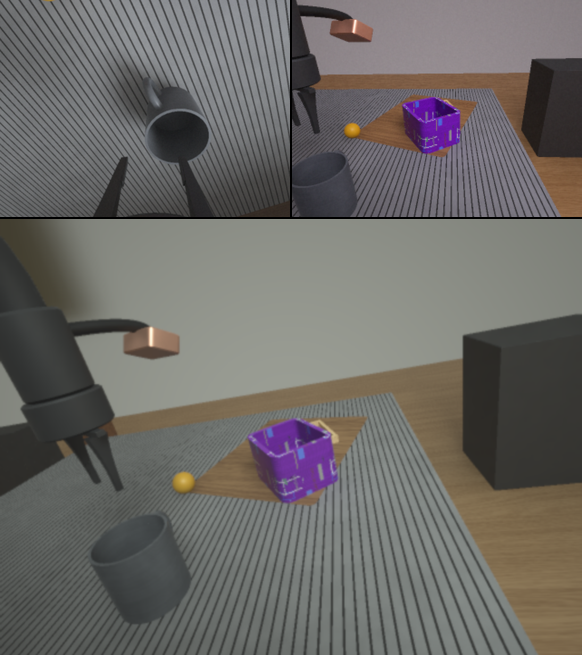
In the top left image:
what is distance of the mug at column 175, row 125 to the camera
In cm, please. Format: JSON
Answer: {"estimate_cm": 28.4}
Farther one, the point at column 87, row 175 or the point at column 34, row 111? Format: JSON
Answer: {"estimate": "point at column 87, row 175"}
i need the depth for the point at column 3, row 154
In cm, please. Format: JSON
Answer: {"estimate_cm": 33.3}
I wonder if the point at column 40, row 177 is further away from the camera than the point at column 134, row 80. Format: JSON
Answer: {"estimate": true}
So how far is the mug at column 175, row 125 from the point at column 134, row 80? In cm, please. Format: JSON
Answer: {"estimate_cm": 10.3}
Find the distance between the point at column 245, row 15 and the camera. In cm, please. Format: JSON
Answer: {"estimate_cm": 21.3}
